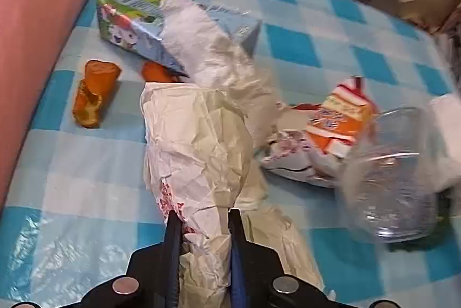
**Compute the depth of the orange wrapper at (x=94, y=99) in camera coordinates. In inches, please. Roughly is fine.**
8 inches

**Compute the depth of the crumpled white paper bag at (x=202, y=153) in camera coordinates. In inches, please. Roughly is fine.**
4 inches

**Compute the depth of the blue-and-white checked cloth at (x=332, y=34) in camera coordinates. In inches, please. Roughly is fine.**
14 inches

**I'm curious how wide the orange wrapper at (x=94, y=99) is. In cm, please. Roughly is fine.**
2 centimeters

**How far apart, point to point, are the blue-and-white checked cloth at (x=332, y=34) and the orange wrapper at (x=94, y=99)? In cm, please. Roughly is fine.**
28 centimeters

